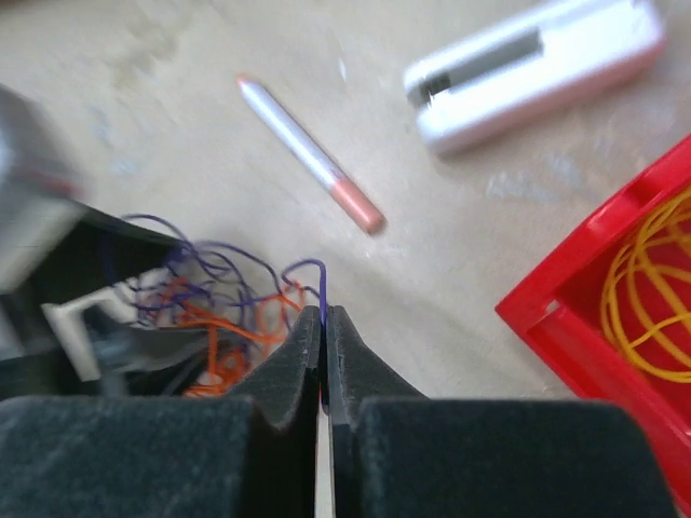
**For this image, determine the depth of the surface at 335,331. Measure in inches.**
approximately 4.5 inches

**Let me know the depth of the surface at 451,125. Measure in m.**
approximately 0.213 metres

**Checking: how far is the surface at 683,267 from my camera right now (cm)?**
approximately 19.7 centimetres

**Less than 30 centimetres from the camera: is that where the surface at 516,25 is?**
yes

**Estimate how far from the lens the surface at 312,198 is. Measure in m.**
approximately 0.262 metres

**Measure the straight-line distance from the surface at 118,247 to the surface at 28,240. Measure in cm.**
approximately 12.3 centimetres

